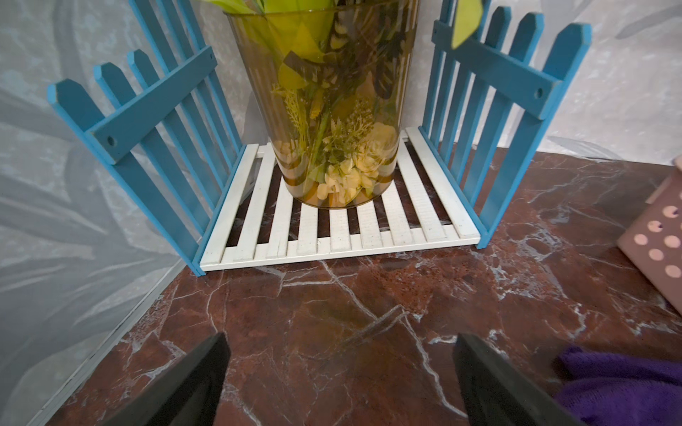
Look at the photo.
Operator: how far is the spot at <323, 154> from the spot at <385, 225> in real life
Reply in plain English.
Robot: The spot at <323, 154> lies at a distance from the spot at <385, 225> of about 9.4 cm.
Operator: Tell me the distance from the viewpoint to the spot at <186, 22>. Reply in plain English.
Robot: The estimated depth of the spot at <186, 22> from the camera is 25.5 cm.
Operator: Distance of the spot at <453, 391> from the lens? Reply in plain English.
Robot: The spot at <453, 391> lies at roughly 16.3 cm from the camera.
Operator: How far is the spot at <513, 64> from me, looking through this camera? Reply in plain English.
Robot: In this image, the depth of the spot at <513, 64> is roughly 16.7 cm.
